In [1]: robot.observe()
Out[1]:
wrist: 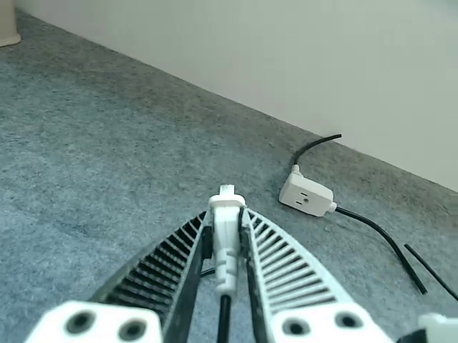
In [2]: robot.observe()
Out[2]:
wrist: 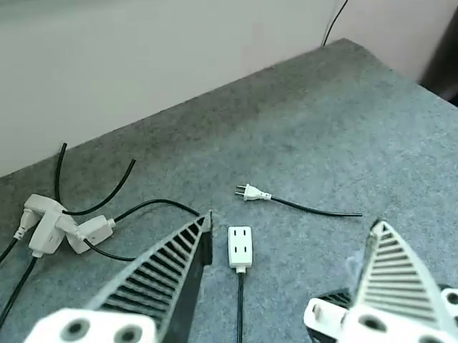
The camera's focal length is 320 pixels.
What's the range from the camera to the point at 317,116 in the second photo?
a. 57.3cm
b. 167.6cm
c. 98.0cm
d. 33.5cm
a. 57.3cm
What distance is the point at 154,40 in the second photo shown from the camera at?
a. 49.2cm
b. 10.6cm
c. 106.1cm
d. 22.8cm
a. 49.2cm
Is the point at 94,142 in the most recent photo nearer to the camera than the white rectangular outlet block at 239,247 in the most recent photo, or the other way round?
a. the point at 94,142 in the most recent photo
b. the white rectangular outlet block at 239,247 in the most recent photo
b. the white rectangular outlet block at 239,247 in the most recent photo
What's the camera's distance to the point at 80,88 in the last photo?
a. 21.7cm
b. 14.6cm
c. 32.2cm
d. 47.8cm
d. 47.8cm
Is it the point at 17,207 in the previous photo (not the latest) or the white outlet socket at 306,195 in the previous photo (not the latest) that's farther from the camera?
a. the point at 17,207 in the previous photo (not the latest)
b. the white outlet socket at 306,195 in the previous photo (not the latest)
b. the white outlet socket at 306,195 in the previous photo (not the latest)
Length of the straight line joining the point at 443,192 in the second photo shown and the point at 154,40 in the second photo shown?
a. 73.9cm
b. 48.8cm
b. 48.8cm
